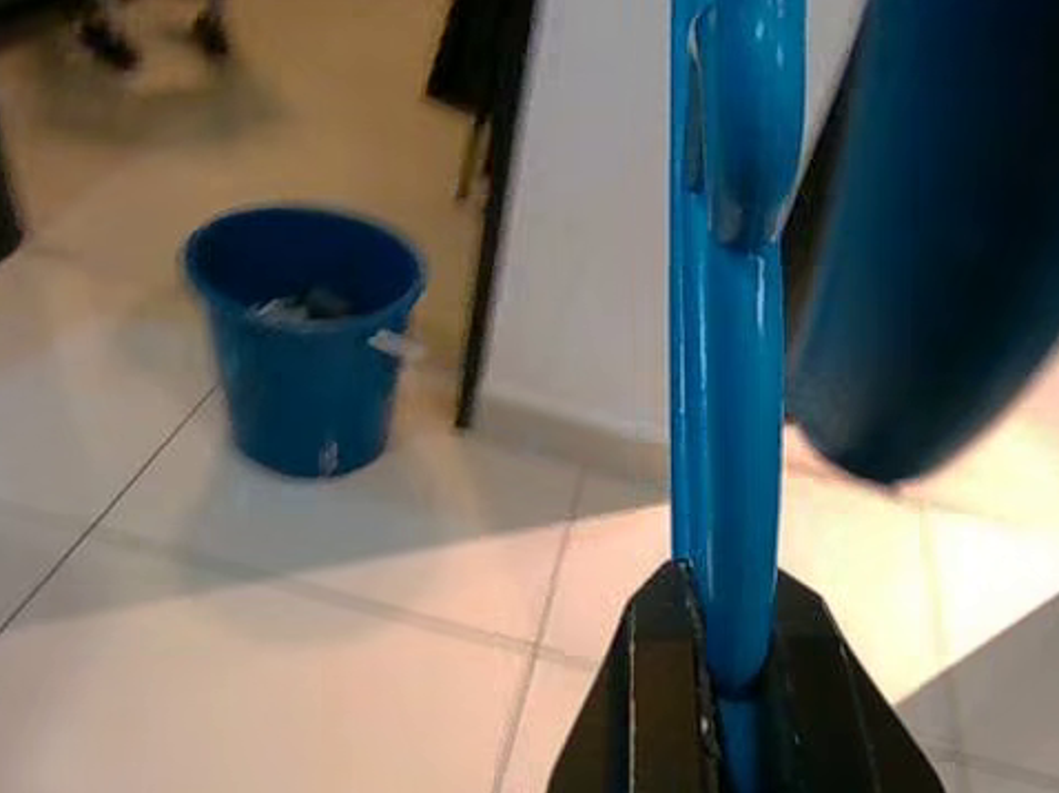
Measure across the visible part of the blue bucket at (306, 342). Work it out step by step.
Real span ≈ 21.3 cm
Opposite edges: (208, 318), (400, 365)
Apparent span = √((400 - 208)² + (365 - 318)²) = 198 px
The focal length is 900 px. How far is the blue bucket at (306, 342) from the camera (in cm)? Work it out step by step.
Distance = focal length · real span / apparent span = 900 · 21.3 / 198 = 96.8 cm
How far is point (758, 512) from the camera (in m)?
0.075
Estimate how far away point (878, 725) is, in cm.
7.4
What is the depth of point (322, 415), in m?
1.054
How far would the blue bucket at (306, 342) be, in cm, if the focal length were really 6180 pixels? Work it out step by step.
Distance = focal length · real span / apparent span = 6180 · 21.3 / 198 = 664.8 cm
